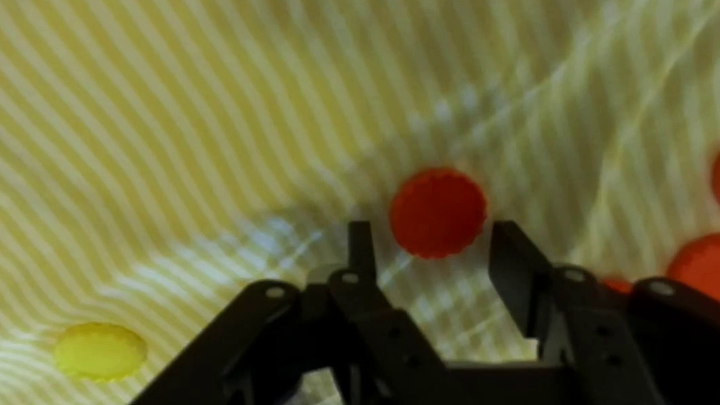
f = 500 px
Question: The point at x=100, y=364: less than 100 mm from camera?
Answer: no

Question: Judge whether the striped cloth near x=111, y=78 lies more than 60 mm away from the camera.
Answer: yes

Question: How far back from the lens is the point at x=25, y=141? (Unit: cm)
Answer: 14.8 cm

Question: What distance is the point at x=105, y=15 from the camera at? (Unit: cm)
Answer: 13.3 cm

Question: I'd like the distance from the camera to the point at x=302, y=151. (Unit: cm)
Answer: 15.1 cm

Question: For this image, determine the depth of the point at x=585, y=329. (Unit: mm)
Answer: 99 mm

